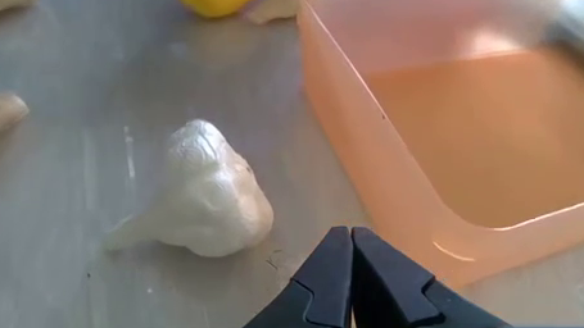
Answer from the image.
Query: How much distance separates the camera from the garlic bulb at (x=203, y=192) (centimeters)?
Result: 16.6cm
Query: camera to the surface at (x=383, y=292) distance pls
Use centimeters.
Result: 7.2cm
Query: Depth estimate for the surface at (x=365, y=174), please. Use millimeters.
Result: 212mm
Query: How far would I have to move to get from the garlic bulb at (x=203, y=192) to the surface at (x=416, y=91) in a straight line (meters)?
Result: 0.190m
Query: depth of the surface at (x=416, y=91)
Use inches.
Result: 11.6in
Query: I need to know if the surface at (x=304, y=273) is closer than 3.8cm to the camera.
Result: no
